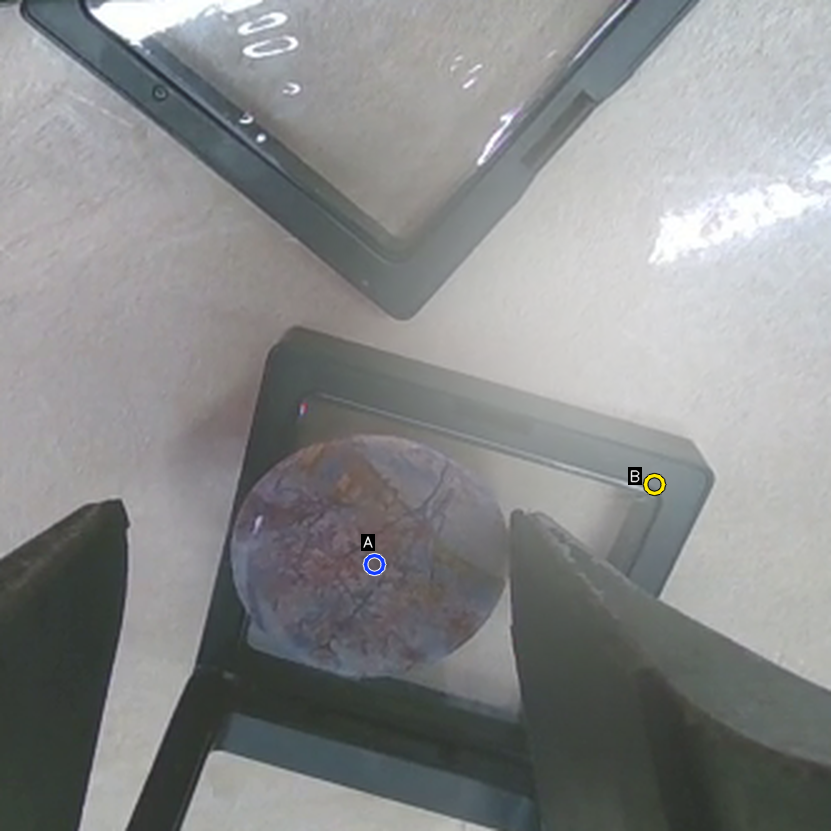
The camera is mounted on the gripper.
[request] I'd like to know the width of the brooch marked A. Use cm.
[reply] 4.1
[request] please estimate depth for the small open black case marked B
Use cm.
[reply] 15.0
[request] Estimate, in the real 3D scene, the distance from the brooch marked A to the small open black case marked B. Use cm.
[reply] 4.6
